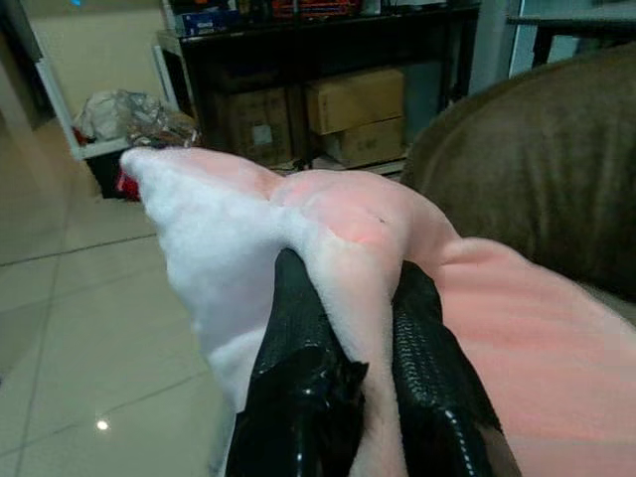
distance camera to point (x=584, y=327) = 5 inches.
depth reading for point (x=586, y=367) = 4 inches.
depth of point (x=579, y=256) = 25 inches.
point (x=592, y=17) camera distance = 33 inches.
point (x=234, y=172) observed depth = 6 inches.
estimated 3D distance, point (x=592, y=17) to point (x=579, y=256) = 22 inches.
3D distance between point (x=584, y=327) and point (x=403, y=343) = 3 inches.
